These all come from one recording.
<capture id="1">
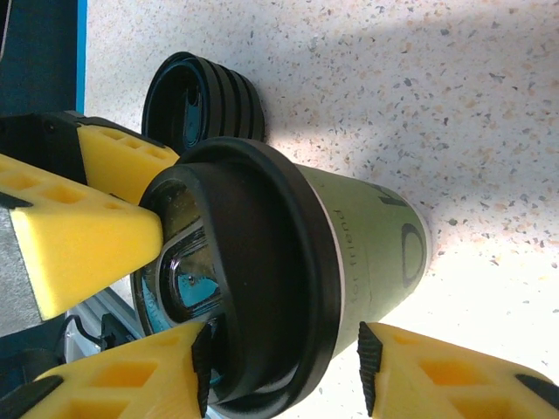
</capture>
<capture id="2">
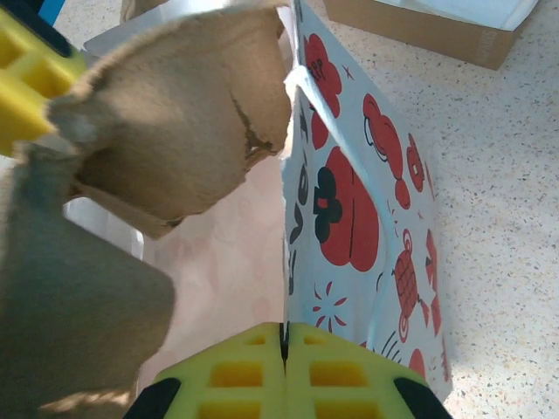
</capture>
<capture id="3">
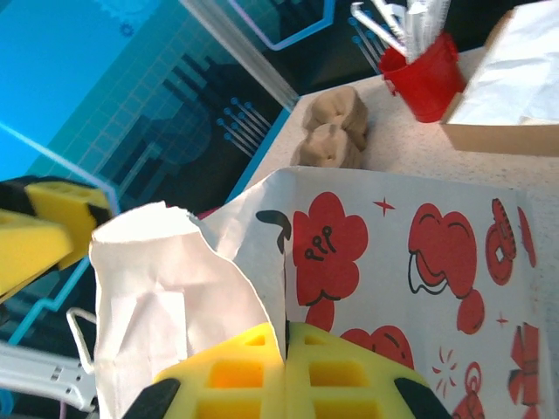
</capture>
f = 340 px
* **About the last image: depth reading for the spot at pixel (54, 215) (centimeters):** 20.9
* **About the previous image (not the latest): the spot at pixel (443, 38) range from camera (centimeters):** 34.5
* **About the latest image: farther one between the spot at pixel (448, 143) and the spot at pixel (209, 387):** spot at pixel (448, 143)
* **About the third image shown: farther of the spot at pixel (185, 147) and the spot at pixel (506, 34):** spot at pixel (185, 147)
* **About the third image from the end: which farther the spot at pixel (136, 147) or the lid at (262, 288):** spot at pixel (136, 147)
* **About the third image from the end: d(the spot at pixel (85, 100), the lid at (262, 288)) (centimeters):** 56.9
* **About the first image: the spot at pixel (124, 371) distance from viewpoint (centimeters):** 7.0
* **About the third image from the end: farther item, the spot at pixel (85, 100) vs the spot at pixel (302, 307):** spot at pixel (85, 100)
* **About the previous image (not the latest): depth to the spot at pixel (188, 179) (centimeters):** 10.1
